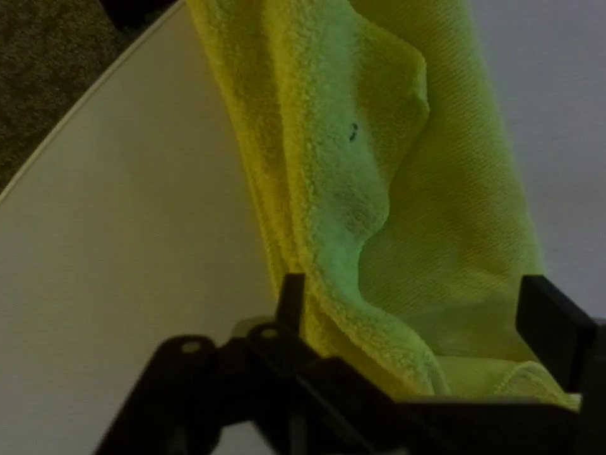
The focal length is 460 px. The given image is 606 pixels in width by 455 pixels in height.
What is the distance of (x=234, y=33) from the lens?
18.5 centimetres

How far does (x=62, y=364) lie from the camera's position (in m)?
0.239

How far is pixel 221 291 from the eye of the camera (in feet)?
0.749

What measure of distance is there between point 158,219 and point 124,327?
6.0cm

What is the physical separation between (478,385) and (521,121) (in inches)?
4.80

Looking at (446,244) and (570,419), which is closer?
(570,419)

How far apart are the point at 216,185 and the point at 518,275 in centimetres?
14.5

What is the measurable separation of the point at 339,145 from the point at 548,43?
0.105 metres

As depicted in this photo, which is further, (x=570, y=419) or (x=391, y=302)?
(x=391, y=302)

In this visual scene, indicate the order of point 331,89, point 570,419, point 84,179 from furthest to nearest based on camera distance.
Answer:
1. point 84,179
2. point 331,89
3. point 570,419

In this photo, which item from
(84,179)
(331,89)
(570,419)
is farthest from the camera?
(84,179)

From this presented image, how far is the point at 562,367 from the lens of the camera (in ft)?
0.422

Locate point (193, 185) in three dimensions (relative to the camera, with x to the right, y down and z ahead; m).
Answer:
(-0.049, -0.019, 0.212)

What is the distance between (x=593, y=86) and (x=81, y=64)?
96.8 centimetres

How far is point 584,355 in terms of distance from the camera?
4.73 inches

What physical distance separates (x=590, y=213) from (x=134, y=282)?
225mm

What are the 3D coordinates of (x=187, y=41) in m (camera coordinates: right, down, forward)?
(-0.047, -0.077, 0.194)

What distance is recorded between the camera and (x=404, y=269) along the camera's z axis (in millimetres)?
211

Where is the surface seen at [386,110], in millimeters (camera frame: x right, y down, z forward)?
(35, -49, 192)

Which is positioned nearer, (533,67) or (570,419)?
(570,419)

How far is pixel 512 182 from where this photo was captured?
20.3 centimetres

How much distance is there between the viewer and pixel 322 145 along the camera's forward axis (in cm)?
17.9

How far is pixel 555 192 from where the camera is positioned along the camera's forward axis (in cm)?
21.8
